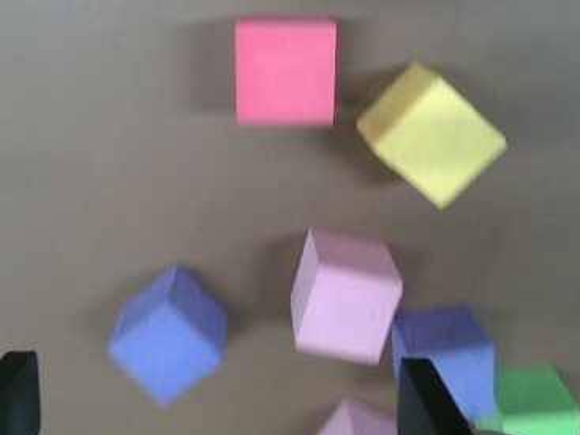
Starting from the middle of the photo, should the arm slide right or left to avoid the green block located at (539,412)?
left

Is it true or false that the purple block located at (350,288) lies on the side of the green block located at (539,412) opposite the left?
false

A caption banner slides in from one edge of the photo. From which edge, top or bottom, must it come to cover the green block located at (539,412) before the purple block located at (350,288)?
bottom

